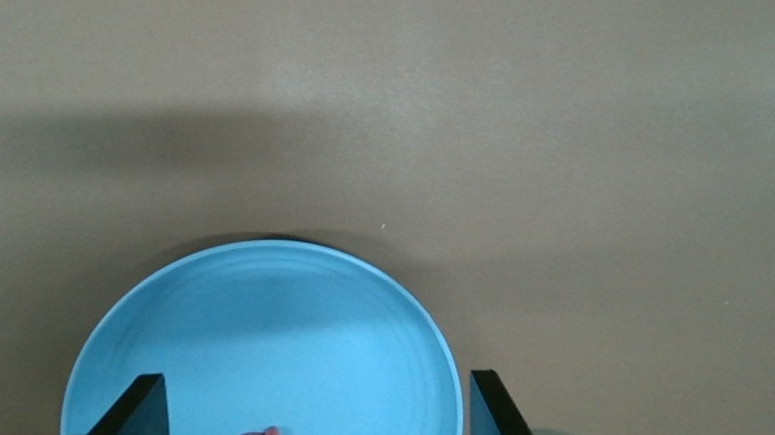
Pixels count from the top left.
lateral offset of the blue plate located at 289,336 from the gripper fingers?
Around 0.8 in to the left.
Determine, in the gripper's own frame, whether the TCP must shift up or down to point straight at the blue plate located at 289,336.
Move the gripper down.
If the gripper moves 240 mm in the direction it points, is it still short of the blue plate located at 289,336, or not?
no
